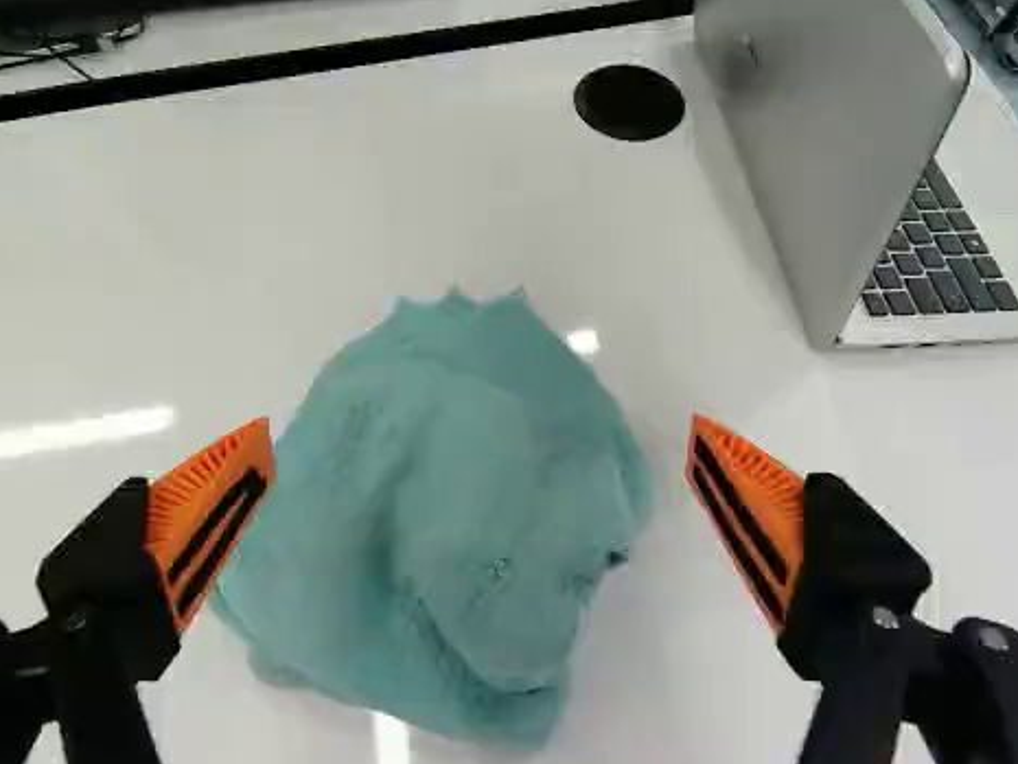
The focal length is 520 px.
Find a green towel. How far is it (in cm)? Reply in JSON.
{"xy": [436, 535], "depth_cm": 23.1}
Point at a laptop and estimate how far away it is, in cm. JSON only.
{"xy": [907, 246], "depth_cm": 33.7}
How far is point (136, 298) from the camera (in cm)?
34.1
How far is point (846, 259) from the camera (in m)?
0.24
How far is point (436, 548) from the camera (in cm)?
22.8
